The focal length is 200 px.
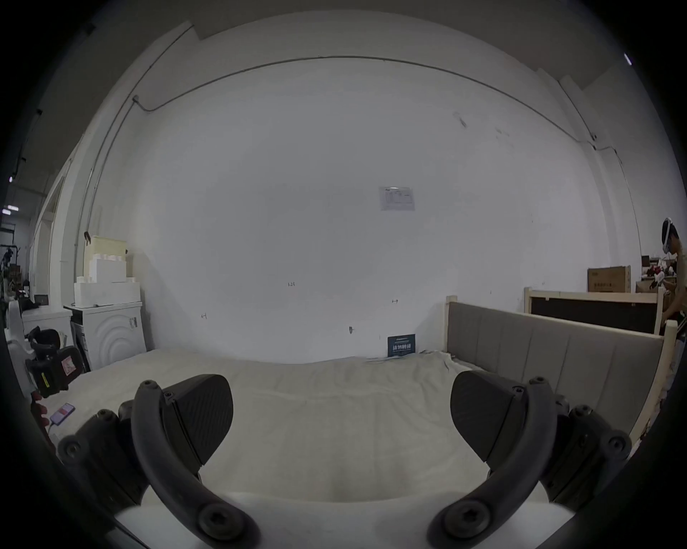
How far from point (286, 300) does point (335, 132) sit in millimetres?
1176

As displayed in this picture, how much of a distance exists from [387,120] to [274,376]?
180.5 cm

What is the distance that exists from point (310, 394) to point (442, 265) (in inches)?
41.17

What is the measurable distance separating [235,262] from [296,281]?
418 mm

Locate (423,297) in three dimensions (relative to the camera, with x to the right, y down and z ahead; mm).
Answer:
(488, 141, 1186)

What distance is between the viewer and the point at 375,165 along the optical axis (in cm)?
119.8

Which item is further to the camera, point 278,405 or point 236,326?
point 236,326

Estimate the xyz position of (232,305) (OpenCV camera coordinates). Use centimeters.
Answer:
(-69.7, 18.8, 114.5)

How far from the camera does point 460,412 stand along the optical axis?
72 millimetres

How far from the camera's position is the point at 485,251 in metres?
1.21

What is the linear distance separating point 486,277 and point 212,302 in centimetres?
186.2

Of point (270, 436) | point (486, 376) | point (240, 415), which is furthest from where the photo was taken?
point (240, 415)

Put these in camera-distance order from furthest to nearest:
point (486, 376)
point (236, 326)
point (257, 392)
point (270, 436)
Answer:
1. point (236, 326)
2. point (257, 392)
3. point (270, 436)
4. point (486, 376)

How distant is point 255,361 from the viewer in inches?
42.44

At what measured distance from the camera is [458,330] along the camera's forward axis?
0.94 m

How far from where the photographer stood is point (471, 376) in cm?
7.3

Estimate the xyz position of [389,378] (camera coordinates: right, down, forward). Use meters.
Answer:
(0.202, 0.466, 0.825)

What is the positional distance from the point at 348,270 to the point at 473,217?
969 millimetres

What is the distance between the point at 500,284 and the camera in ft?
3.95

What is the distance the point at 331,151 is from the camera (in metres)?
1.19

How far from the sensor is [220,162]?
1.17 meters

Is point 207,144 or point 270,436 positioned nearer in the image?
point 270,436

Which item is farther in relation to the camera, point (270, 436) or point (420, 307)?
point (420, 307)
